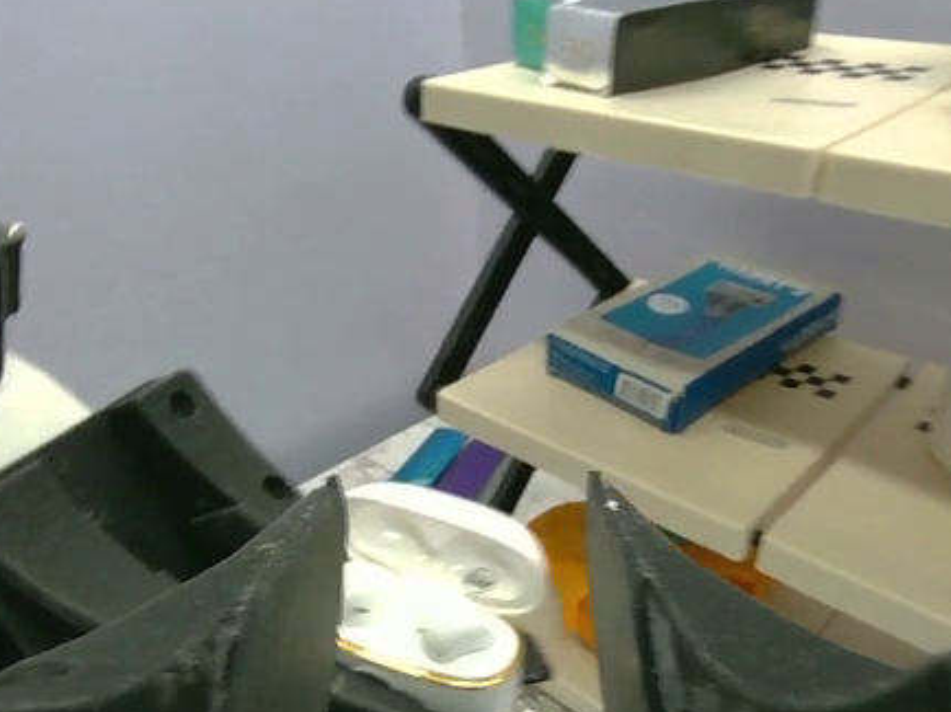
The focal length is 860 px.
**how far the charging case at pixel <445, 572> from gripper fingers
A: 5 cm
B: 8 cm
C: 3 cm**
A

